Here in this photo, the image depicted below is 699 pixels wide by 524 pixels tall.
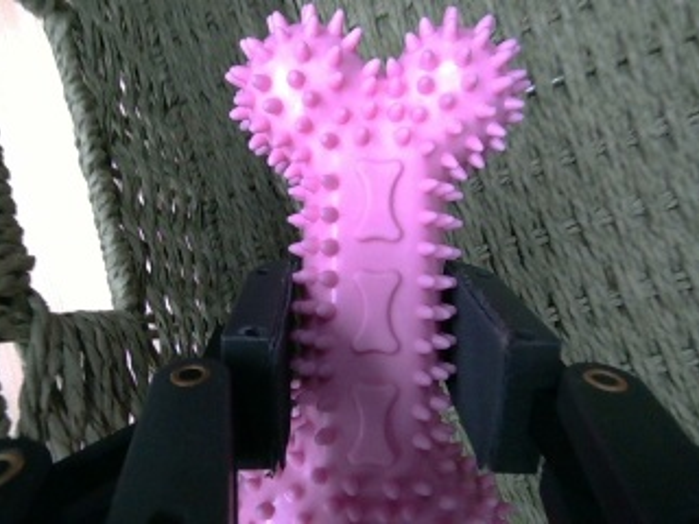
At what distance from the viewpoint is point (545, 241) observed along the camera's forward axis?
17.0cm

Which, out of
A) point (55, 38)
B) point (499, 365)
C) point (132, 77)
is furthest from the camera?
point (132, 77)

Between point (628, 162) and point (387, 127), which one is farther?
point (628, 162)

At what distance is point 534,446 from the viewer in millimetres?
72

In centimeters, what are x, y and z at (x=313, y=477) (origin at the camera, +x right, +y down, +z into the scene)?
(-0.6, 3.4, 7.5)

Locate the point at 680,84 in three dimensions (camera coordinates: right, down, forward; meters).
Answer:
(0.110, -0.060, 0.165)

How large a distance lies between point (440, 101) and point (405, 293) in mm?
32

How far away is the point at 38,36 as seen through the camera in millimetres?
205

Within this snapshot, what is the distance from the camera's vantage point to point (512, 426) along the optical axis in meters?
0.07

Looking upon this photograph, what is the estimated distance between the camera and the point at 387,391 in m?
0.08

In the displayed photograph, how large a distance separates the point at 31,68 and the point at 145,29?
0.07m

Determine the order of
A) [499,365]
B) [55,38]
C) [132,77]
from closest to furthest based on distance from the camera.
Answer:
[499,365]
[55,38]
[132,77]

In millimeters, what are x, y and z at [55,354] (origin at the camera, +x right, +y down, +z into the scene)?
(-55, 17, 84)

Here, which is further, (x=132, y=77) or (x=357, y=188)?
(x=132, y=77)

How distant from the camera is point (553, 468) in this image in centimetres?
6.7

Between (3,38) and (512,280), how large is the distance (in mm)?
246

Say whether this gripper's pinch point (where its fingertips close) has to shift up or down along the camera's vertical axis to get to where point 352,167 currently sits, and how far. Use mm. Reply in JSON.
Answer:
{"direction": "up", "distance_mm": 22}

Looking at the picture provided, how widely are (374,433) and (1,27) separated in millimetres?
252

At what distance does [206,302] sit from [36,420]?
8.6cm

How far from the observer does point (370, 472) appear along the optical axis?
0.07m

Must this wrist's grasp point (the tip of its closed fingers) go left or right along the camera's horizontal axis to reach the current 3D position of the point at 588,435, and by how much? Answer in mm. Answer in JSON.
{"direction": "right", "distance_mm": 26}

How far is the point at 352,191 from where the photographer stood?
7.8cm

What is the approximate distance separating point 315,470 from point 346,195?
0.146 feet

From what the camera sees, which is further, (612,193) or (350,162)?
(612,193)

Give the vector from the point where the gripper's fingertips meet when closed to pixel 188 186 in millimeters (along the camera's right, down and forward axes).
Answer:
(-62, -34, 60)

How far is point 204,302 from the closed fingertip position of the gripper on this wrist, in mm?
70

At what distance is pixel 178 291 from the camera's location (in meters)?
0.14
